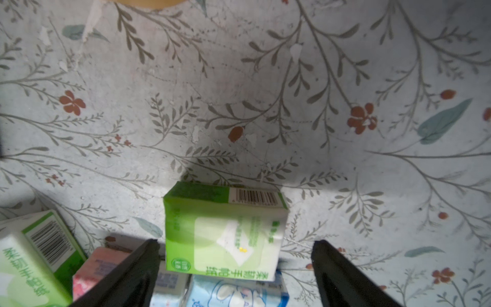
The span of the lime green packet at pixel [225, 224] from edge to edge is 0.069 metres.
Looking at the light blue cartoon-printed packet at pixel [212, 291] and the lime green packet at pixel [225, 224], the camera sits closer to the lime green packet.
